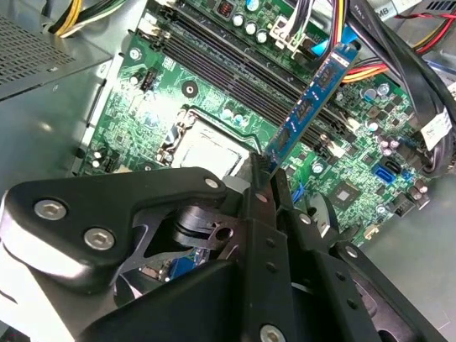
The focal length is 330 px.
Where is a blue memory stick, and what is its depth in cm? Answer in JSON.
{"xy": [335, 67], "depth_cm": 14.5}
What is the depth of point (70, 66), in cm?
19.2
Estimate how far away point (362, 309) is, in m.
0.087
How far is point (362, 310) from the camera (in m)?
0.087
